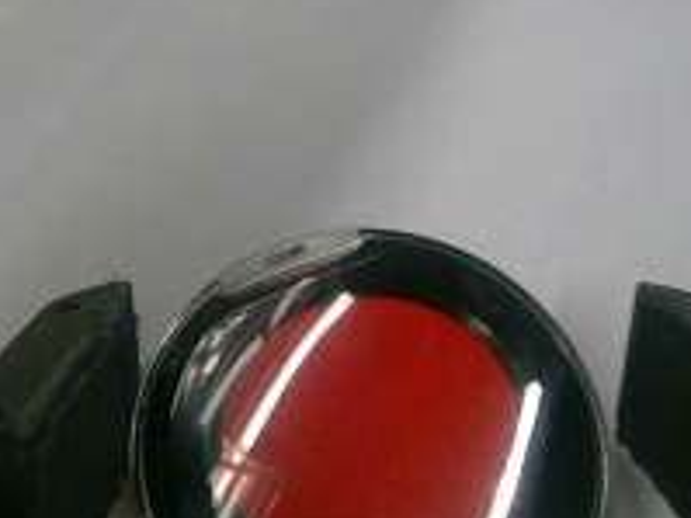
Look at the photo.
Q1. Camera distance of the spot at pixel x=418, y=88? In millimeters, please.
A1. About 141 mm.

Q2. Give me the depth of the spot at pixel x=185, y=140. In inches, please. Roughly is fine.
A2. About 5 in.

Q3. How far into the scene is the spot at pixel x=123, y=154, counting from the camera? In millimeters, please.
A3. About 131 mm.

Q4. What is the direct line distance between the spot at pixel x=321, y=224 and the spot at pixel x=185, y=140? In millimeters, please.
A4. About 30 mm.

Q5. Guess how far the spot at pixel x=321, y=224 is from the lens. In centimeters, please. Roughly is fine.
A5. About 12 cm.

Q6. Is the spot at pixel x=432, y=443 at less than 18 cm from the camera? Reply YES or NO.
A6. YES.

